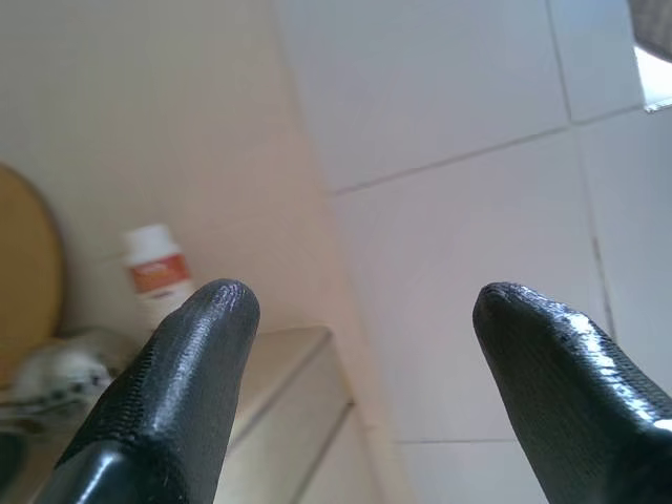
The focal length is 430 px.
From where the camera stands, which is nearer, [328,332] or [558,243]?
[558,243]

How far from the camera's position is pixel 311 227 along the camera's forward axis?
449mm

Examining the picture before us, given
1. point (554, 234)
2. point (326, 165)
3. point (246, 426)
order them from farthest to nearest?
point (326, 165) → point (554, 234) → point (246, 426)

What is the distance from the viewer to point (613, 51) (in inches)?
12.41

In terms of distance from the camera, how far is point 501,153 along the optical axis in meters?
0.360

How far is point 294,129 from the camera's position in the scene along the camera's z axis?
432 mm

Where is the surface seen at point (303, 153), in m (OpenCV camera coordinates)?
(-0.036, -0.098, 0.433)

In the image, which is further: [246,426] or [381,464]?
[381,464]

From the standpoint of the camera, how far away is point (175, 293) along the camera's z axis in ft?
1.334

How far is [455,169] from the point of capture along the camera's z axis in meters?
0.379

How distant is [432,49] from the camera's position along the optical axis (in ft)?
1.196

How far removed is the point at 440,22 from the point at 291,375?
0.330m

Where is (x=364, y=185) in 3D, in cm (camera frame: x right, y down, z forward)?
(2.5, -6.3, 41.5)

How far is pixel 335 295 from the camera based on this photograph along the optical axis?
458mm

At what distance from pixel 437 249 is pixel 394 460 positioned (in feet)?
0.823

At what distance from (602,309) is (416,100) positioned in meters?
0.239

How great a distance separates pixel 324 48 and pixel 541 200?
0.786ft

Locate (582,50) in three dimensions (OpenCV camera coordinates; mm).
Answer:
(185, -152, 322)

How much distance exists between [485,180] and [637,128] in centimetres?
11.4

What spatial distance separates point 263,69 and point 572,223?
1.065ft

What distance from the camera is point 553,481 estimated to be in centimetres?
7.0

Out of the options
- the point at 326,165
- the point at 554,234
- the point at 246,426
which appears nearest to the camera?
the point at 246,426

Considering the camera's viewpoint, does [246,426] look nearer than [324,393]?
Yes
